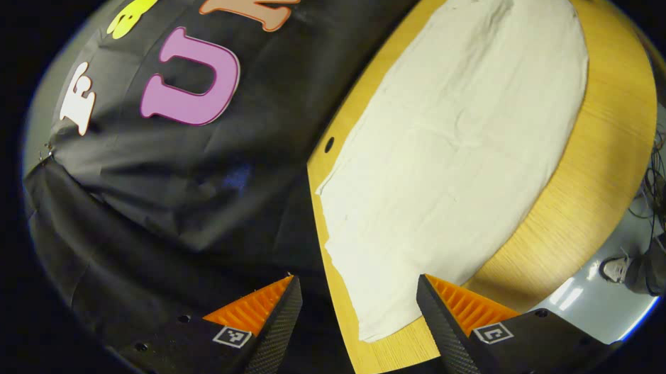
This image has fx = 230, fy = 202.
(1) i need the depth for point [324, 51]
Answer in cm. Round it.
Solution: around 58 centimeters
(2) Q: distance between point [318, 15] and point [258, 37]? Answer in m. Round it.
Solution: around 0.20 meters
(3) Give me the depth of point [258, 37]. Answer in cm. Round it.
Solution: around 49 centimeters
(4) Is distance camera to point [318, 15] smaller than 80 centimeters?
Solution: yep
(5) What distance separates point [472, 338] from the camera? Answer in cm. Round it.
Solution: around 6 centimeters
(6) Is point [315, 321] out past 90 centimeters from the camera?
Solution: nope
